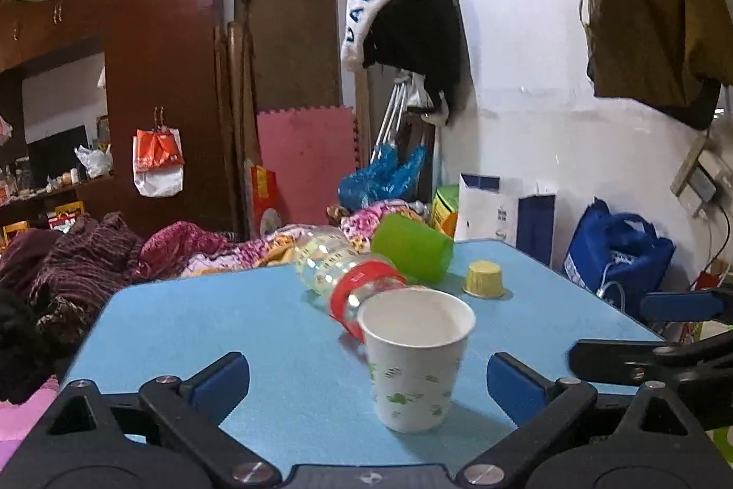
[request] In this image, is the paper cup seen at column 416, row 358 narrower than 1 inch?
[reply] no
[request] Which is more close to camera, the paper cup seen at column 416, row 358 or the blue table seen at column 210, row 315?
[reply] paper cup
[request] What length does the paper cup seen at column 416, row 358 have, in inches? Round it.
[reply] 4
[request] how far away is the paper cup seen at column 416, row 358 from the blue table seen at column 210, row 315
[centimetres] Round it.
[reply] 27
